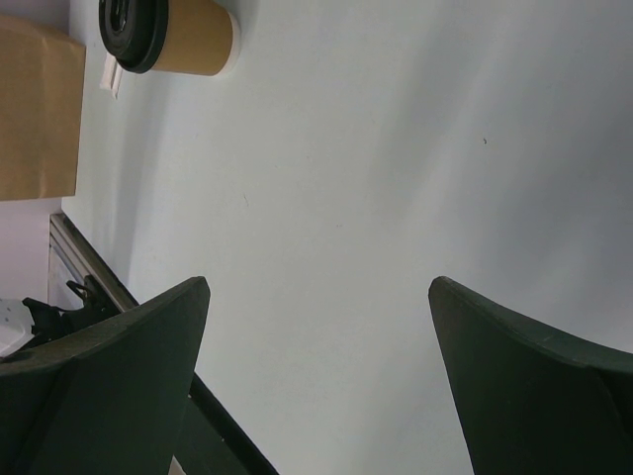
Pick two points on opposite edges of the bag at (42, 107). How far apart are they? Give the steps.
True span ≈ 26.7 cm
Edge pixels: (42, 26), (42, 197)
Span in pixels = 197 - 26 = 171 px
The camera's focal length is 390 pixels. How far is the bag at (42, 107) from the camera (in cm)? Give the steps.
Depth = focal length · true span / span in pixels = 390 · 26.7 / 171 = 60.9 cm
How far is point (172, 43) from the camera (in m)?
0.32
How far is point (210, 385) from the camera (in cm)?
48.4
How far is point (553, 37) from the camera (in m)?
0.21
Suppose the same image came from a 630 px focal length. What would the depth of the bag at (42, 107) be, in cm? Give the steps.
Depth = focal length · true span / span in pixels = 630 · 26.7 / 171 = 98.4 cm
